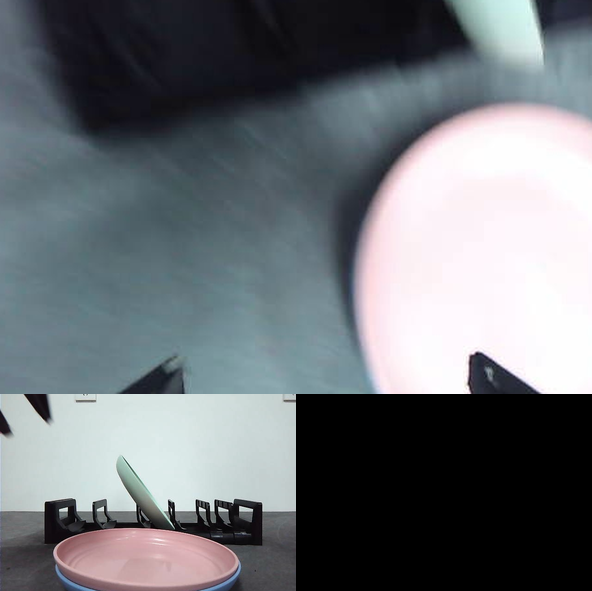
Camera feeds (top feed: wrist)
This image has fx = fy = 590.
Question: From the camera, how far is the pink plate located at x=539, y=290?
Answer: Its depth is about 12.8 inches.

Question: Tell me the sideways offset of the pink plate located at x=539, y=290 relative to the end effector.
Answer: Roughly 4.6 inches to the right.

